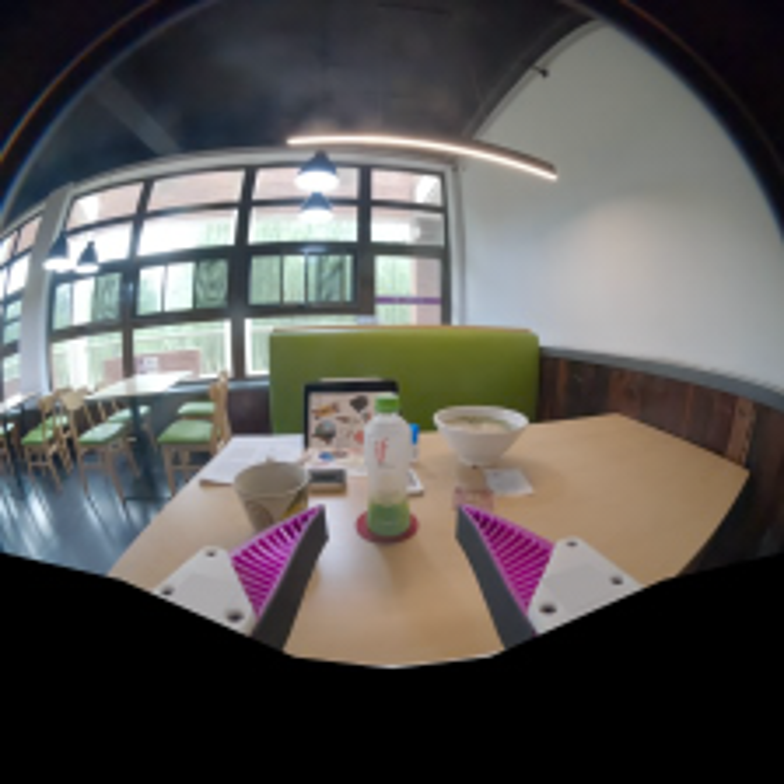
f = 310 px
What's the actual width across the white bowl-shaped cup at 474,435? Use centimetres. Answer in JSON.

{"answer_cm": 14.1}

